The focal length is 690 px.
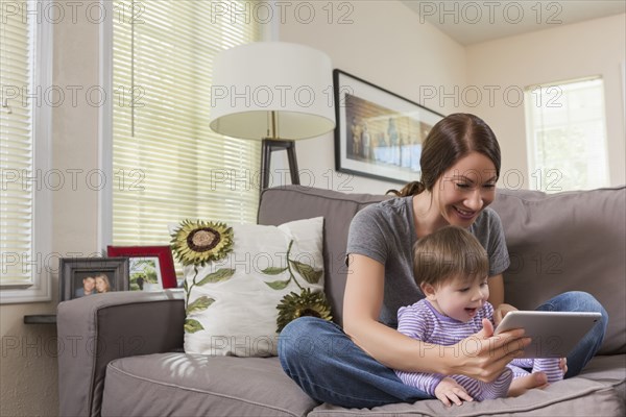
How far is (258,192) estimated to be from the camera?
3451 millimetres

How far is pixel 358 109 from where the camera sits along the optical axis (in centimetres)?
420

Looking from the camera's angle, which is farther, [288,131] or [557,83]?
[557,83]

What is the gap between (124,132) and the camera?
2777mm

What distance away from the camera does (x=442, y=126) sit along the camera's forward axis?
5.33ft

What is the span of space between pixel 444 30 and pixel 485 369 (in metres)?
4.62

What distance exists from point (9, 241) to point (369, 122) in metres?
2.54

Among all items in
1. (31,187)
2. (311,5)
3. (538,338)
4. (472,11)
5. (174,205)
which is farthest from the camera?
(472,11)

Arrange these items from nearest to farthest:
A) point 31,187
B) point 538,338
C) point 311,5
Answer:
point 538,338 → point 31,187 → point 311,5

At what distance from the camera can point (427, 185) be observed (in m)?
1.69

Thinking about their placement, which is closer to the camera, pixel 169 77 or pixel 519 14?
pixel 169 77

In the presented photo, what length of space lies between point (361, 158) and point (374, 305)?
8.98 ft

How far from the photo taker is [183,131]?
310cm

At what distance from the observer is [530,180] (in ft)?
17.9

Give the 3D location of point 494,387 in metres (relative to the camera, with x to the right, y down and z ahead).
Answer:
(0.34, 0.34, 1.31)

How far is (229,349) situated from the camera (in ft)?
6.15

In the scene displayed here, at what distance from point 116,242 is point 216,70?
79 centimetres

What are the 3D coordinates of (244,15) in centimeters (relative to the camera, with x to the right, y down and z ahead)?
(-35, -100, 353)

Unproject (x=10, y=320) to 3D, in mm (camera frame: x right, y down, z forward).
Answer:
(-977, 363, 2219)

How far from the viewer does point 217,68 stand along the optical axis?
272 centimetres

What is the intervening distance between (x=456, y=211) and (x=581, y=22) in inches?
173

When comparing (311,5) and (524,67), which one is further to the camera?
(524,67)

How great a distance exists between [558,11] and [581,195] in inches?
150
